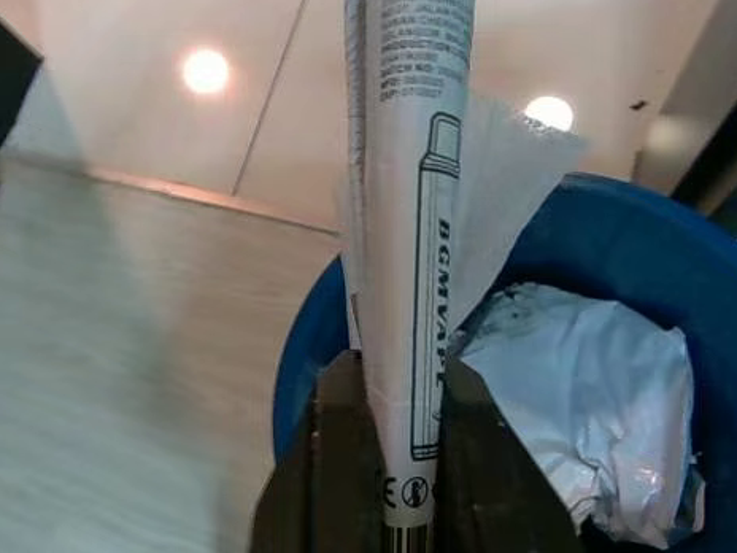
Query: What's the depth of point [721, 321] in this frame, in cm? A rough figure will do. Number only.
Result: 38
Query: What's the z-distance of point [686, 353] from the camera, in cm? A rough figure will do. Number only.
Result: 41
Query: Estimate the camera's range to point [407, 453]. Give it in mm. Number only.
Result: 78
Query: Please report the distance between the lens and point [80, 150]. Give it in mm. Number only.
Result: 780
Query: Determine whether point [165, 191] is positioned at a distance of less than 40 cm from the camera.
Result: No.
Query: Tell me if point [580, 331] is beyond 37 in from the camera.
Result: No.
